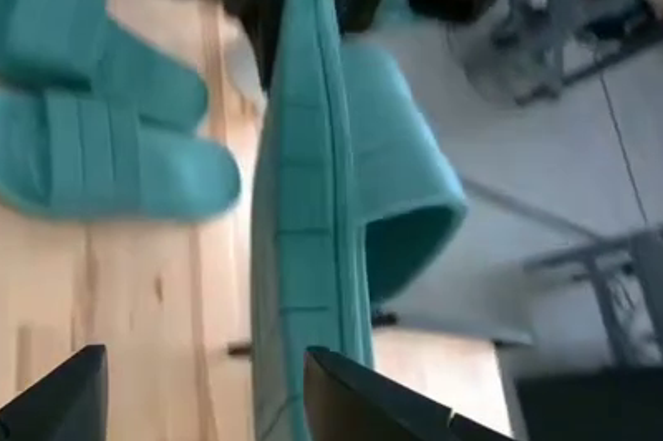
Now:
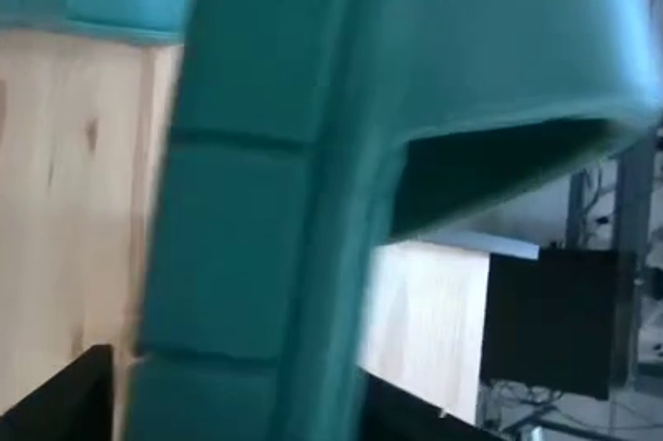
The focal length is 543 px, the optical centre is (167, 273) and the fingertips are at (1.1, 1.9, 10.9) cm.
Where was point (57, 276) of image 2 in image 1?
[142, 399]
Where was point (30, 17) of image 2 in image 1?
[118, 211]
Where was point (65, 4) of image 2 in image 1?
[140, 200]
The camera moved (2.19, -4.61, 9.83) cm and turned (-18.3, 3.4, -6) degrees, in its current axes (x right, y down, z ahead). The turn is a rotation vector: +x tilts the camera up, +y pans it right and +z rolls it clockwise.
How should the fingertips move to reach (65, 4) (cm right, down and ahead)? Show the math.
In image 1: (140, 200)
Lens distortion: small
Corrected for the turn = (140, 200) rotated by (18.3, -3.4, 6) degrees = (121, 3)
Disparity in x = 121 − 65 = 56 px
Pixels from centre = 121 − 167 = -46 px
Depth = (focal length × move right − pixels from centre × move ahead) / disparity = (543 × 2.19 − (-46) × 9.83) / 56 = (1189.17 − (-452.18)) / 56 = 1641.35 / 56 = 29.3 cm
Right of the camera ≈ -5.6 cm
Down from the camera ≈ -14.7 cm
From the fingertips = (right, down, depth) − fingertips = (-5.6, -14.7, 29.3) − (1.1, 1.9, 10.9) = (-6.7, -16.6, 18.4) cm
Between the fingers? no
